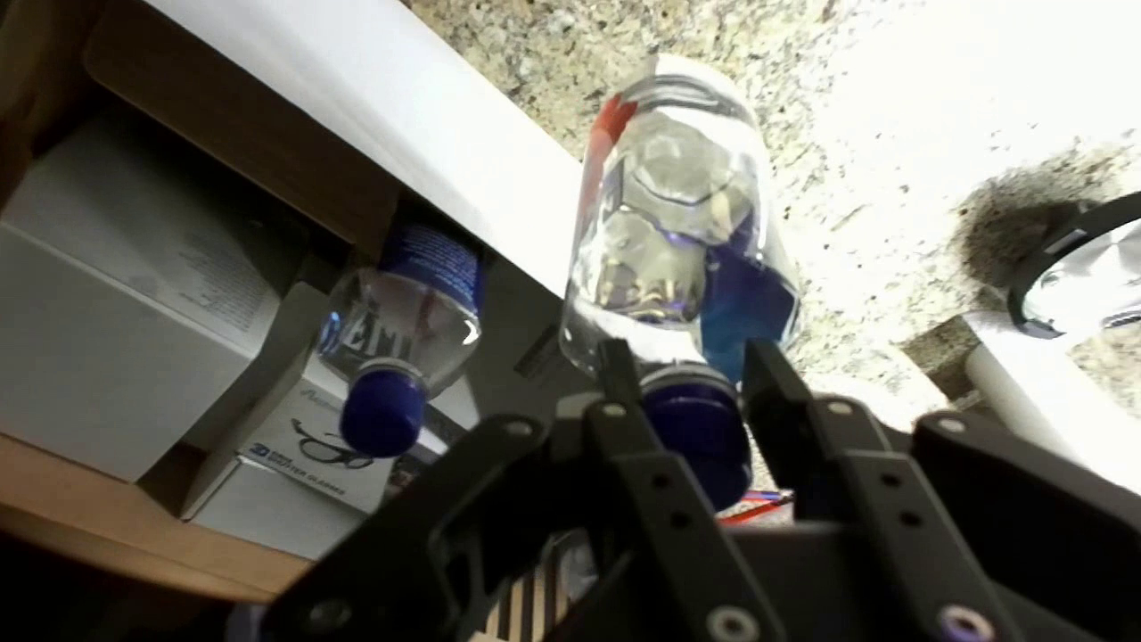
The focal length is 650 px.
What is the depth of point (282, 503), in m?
0.45
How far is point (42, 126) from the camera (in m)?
0.34
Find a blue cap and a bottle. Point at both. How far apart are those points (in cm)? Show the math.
Blue cap: at (381, 413), depth ≈ 24.5 cm
Bottle: at (398, 341), depth ≈ 27.0 cm
Offset across the image ≈ 2.6 cm
Depth offset = 27.0 - 24.5 = 2.5 cm
Distance = sqrt(offset across the image^2 + depth offset^2) = sqrt(2.6^2 + 2.5^2) = 3.6 cm
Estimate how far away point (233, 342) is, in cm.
37.2
